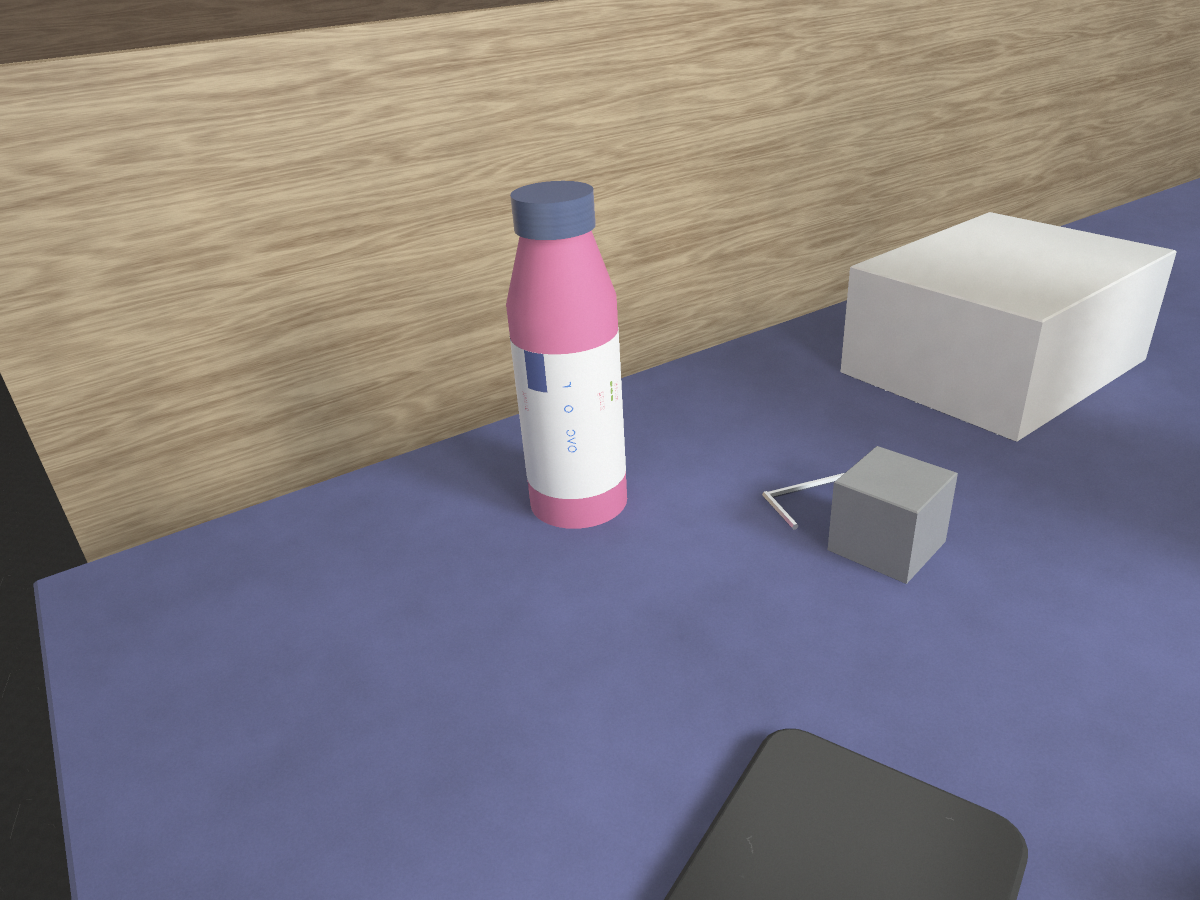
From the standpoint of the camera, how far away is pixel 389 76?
2.173ft

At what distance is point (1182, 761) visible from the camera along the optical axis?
9.92 inches

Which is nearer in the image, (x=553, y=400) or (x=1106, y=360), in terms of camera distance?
(x=553, y=400)

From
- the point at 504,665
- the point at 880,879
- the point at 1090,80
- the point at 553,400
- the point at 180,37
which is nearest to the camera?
the point at 880,879

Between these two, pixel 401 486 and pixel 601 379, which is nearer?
pixel 601 379

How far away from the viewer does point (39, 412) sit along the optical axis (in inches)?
24.67

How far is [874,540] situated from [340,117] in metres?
0.526

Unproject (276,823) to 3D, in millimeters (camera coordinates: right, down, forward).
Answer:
(-93, 108, 252)

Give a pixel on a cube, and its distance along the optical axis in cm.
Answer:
(891, 513), 31.5 cm

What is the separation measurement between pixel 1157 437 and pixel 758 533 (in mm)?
199

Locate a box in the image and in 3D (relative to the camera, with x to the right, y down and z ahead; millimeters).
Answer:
[1003, 319], at (177, -57, 385)

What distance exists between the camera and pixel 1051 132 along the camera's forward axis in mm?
1136

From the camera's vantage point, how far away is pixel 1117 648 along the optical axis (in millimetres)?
291

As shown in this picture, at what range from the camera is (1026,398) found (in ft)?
1.281

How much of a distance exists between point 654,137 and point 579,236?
54.5 cm

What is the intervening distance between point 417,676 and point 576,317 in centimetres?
13.8

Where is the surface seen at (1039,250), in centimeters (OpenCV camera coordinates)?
(22.3, -10.1, 44.4)

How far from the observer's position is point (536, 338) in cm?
32.4

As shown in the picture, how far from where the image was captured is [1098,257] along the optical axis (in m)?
0.430
